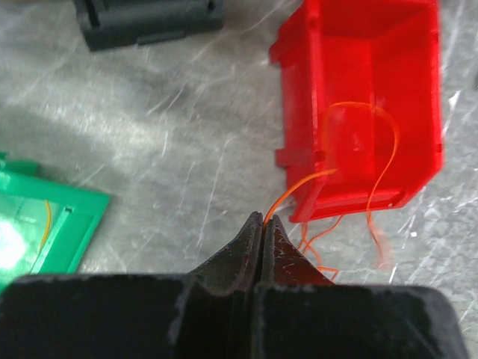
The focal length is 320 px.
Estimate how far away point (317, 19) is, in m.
0.215
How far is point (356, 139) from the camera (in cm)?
32.4
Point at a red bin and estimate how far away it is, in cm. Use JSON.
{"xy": [355, 48], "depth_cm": 31.6}
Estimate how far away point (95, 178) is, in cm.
24.1
